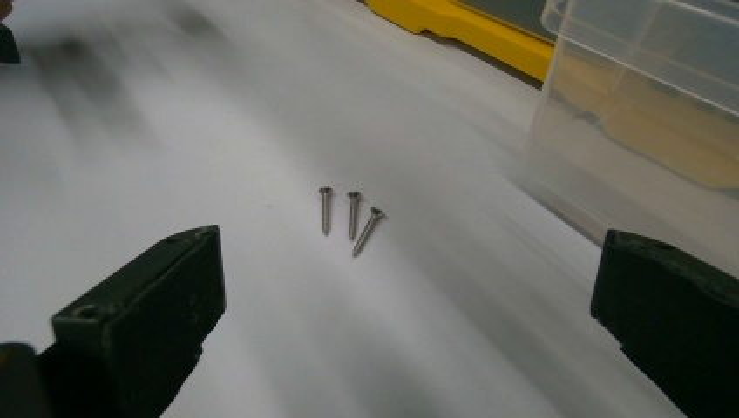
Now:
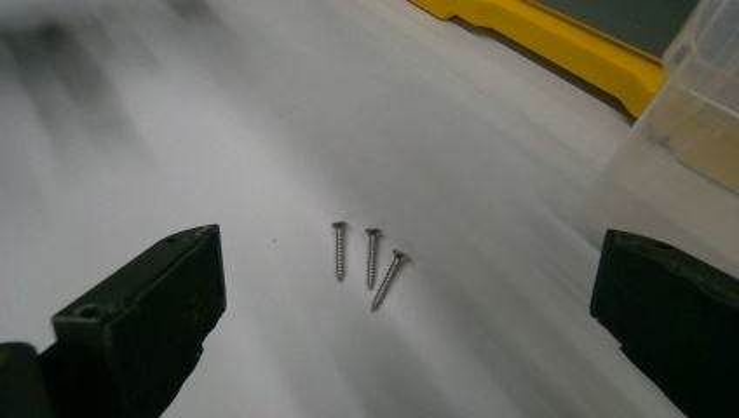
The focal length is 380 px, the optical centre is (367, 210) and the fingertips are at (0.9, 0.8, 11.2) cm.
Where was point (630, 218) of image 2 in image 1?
[565, 178]
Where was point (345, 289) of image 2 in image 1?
[330, 241]
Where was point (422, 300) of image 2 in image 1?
[396, 247]
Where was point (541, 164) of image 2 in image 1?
[495, 141]
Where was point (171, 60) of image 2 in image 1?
[179, 69]
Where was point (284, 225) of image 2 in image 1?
[277, 194]
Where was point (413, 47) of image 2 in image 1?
[390, 55]
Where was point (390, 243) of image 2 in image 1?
[368, 205]
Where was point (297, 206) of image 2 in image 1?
[288, 178]
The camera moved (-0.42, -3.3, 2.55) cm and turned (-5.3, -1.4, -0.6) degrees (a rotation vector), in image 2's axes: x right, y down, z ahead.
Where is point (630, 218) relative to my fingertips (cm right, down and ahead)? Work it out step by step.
Match in image 1: (565, 178)
Lens distortion: small
Corrected for the turn = (565, 178) rotated by (5.3, 1.4, 0.6) degrees = (580, 144)
Disparity in y = 144 - 218 = -74 px
Pixels from centre = 144 - 210 = -66 px
Depth = (focal length * move down - pixels from centre * move ahead) / disparity = (380 * (-3.3) - (-66) * 2.55) / (-74) = (-1254 - (-168.3)) / (-74) = -1085.7 / (-74) = 14.7 cm
Right of the camera = (x - centre x) * depth / focal length = (630 - 367) * 14.7 / 380 = 10.2 cm
Down from the camera = (y - centre y) * depth / focal length = (218 - 210) * 14.7 / 380 = 0.3 cm
From the fingertips = (right, down, depth) - fingertips = (10.2, 0.3, 14.7) - (0.9, 0.8, 11.2) = (9.3, -0.5, 3.5) cm
If I closed now, would that point be between the fingertips? no
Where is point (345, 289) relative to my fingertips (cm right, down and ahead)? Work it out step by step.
Match in image 1: (330, 241)
Lens distortion: small
Corrected for the turn = (330, 241) rotated by (5.3, 1.4, 0.6) degrees = (339, 205)
Disparity in y = 205 - 289 = -84 px
Pixels from centre = 205 - 210 = -5 px
Depth = (focal length * move down - pixels from centre * move ahead) / disparity = (380 * (-3.3) - (-5) * 2.55) / (-84) = (-1254 - (-12.75)) / (-84) = -1241.25 / (-84) = 14.8 cm
Right of the camera = (x - centre x) * depth / focal length = (345 - 367) * 14.8 / 380 = -0.9 cm
Down from the camera = (y - centre y) * depth / focal length = (289 - 210) * 14.8 / 380 = 3.1 cm
From the fingertips = (right, down, depth) - fingertips = (-0.9, 3.1, 14.8) - (0.9, 0.8, 11.2) = (-1.8, 2.3, 3.6) cm
If I closed now, would that point be between the fingertips? no
